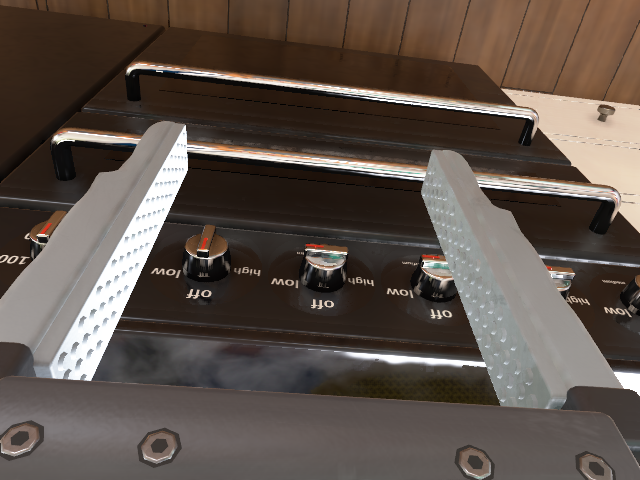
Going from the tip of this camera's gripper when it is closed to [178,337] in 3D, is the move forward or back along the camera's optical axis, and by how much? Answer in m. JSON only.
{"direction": "forward", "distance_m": 0.142}

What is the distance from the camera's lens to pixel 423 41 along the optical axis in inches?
42.08

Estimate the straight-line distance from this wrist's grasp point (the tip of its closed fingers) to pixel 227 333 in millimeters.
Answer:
180

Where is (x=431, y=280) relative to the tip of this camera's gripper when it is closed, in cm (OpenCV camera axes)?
(8.6, 5.7, 19.3)

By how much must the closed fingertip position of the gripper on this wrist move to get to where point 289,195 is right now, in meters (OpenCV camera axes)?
(-0.025, -0.015, 0.295)

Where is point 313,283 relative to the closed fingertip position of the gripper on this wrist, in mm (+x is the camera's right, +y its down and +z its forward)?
(-1, 59, 190)

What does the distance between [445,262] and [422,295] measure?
0.099 ft

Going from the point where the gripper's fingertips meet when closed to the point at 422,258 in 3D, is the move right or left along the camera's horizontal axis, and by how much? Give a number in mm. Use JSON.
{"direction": "right", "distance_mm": 80}

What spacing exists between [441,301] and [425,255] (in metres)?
0.04

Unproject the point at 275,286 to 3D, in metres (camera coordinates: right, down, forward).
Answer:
(-0.033, 0.034, 0.359)

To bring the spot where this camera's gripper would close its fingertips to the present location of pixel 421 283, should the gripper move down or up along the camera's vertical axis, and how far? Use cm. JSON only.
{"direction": "down", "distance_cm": 6.0}

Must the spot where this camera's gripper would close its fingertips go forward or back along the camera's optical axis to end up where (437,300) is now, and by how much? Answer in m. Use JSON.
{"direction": "forward", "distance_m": 0.199}

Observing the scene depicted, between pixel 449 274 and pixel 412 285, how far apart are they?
0.03m

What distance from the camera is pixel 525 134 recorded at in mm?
633

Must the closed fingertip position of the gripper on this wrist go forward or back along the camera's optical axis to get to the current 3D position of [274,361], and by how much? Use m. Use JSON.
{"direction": "forward", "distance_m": 0.155}

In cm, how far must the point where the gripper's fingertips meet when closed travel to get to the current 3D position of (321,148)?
39.7

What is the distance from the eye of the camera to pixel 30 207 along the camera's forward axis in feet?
1.33

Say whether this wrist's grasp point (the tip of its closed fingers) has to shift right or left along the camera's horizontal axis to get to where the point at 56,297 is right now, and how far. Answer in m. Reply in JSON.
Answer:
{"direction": "left", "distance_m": 0.043}

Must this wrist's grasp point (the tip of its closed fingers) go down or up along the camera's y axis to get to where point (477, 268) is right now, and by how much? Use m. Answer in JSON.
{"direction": "down", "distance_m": 0.034}

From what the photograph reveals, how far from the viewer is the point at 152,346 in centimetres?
31.2
